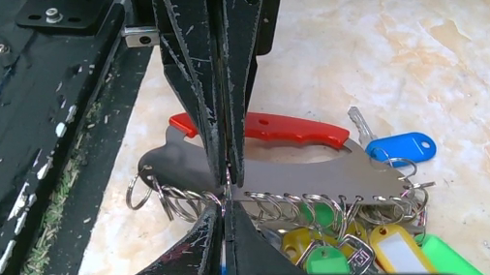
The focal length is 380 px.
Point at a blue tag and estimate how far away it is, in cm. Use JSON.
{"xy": [416, 147], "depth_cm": 24.4}
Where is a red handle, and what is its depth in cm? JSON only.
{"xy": [266, 127], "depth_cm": 24.4}
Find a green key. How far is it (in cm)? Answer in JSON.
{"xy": [446, 260], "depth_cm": 20.1}
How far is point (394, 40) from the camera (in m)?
0.311
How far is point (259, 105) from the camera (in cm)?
27.3
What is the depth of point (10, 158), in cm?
24.8
